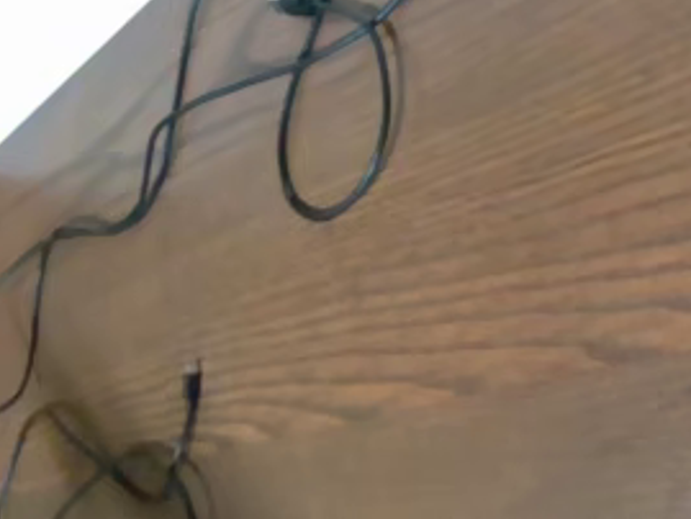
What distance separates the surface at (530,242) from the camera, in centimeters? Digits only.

38.0

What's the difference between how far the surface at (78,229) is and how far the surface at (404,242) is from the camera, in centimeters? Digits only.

31.5

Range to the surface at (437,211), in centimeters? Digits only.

42.9

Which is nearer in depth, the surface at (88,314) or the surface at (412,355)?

surface at (412,355)

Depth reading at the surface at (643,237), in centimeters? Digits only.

33.4

